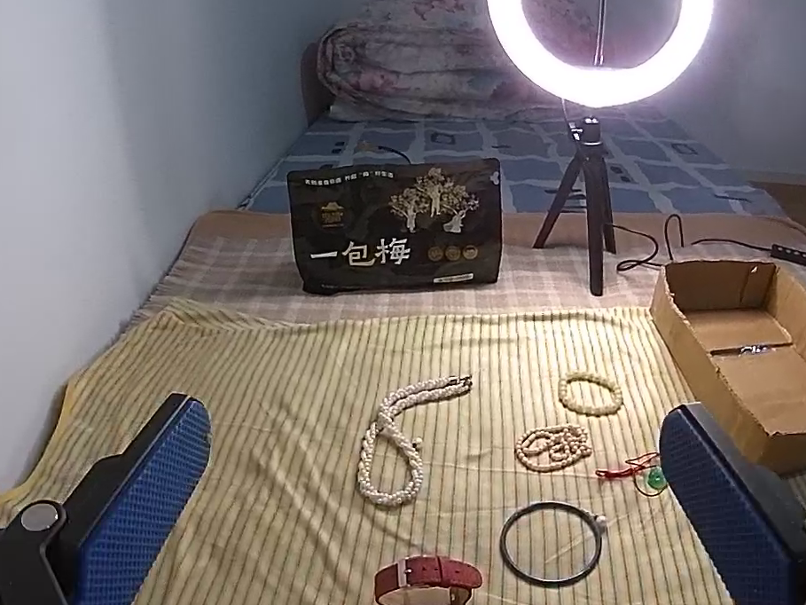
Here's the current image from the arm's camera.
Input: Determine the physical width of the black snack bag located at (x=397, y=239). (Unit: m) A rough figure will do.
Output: Looks like 0.14 meters.
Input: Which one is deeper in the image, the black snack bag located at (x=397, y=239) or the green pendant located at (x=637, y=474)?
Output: That's the black snack bag.
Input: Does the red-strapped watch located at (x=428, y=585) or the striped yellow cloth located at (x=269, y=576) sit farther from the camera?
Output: The striped yellow cloth sits farther back.
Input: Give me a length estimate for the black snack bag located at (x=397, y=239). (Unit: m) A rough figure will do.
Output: 0.24 meters or so.
